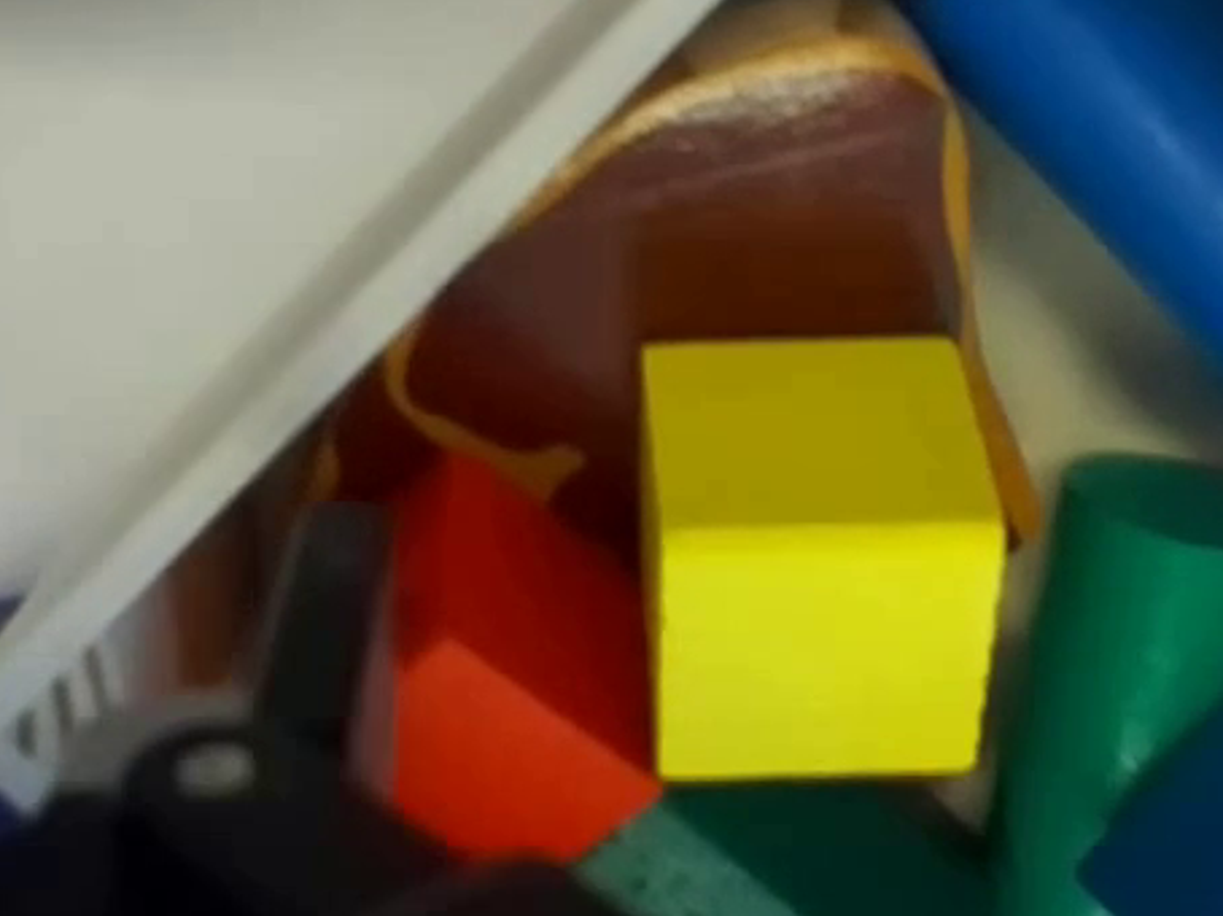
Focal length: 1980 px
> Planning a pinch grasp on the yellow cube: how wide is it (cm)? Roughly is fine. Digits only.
3
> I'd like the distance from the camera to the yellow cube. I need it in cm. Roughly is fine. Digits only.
17
